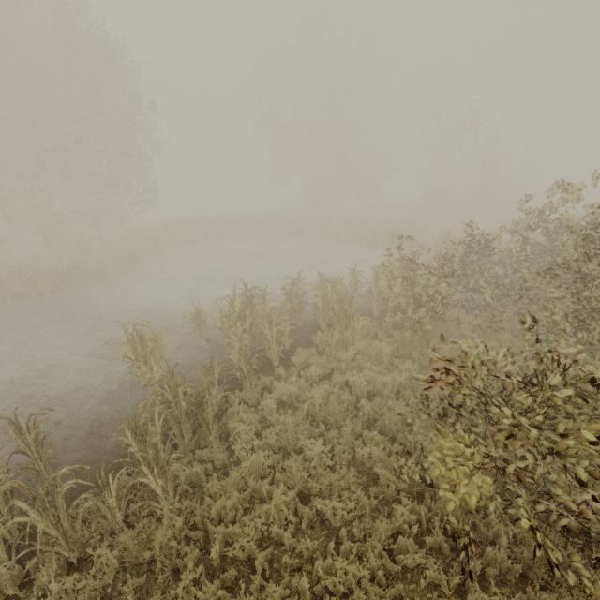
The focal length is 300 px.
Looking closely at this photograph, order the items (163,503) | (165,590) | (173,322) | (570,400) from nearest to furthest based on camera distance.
(570,400) → (165,590) → (163,503) → (173,322)

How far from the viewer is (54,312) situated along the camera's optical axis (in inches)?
524

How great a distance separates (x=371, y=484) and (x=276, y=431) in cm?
209

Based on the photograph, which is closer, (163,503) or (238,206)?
(163,503)

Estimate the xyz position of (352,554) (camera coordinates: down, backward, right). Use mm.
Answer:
(3874, -4566, 806)

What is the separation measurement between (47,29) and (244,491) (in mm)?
24878

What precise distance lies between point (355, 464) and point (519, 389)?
3260 mm

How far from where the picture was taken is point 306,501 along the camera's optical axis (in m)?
5.32

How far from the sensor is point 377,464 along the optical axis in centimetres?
538

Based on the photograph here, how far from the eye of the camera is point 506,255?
32.5 ft

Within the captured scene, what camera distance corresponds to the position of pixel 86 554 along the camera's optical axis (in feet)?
14.2

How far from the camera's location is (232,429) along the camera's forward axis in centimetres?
643

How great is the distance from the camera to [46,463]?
577 centimetres

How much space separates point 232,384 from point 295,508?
3.81 m

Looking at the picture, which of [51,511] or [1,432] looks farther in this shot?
[1,432]

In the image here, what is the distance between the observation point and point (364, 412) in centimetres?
712

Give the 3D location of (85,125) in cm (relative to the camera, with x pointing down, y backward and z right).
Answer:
(-931, -1598, -1141)

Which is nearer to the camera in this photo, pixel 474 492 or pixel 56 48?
pixel 474 492

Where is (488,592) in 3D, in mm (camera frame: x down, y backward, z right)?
(4009, -4105, 2585)

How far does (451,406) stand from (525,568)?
8.16 feet

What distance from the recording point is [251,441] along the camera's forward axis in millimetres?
6352

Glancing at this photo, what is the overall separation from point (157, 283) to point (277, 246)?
33.0 feet

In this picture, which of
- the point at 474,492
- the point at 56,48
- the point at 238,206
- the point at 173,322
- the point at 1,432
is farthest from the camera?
the point at 238,206
